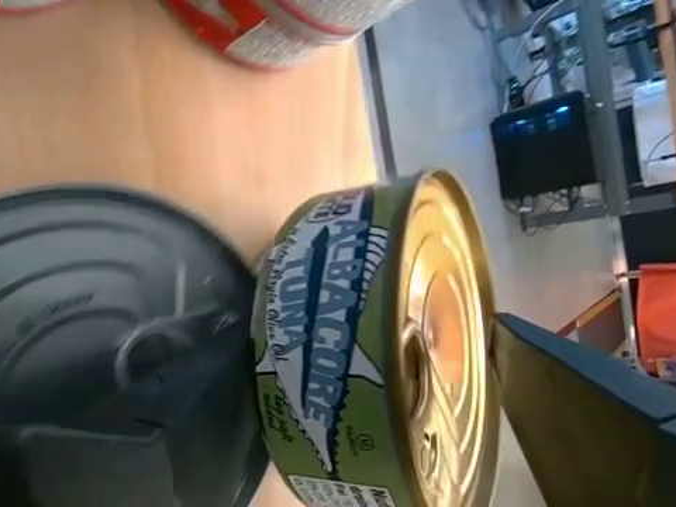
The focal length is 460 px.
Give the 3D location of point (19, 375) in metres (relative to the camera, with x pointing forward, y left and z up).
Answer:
(0.082, 0.058, -0.022)

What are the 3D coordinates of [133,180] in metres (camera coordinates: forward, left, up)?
(0.128, 0.057, 0.020)

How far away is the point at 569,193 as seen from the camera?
8.394 feet

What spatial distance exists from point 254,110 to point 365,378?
0.382ft

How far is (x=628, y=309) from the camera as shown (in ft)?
12.148

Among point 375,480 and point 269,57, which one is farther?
point 269,57

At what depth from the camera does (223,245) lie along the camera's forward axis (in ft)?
0.381

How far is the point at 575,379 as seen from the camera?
0.073 metres

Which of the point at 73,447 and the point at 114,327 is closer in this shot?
the point at 73,447

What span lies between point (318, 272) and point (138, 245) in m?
0.042

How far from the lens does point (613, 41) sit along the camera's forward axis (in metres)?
2.488

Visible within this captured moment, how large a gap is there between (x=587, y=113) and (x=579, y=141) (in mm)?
142

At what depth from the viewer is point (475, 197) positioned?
2328mm

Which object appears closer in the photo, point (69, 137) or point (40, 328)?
point (40, 328)

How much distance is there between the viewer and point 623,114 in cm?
261.8

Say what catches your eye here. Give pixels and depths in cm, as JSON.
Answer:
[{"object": "red-sided tin", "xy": [268, 28], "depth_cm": 14.1}, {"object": "green-and-white label", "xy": [376, 358], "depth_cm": 7.8}]

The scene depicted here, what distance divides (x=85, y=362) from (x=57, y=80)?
0.074 m

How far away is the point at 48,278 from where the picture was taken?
0.087 meters
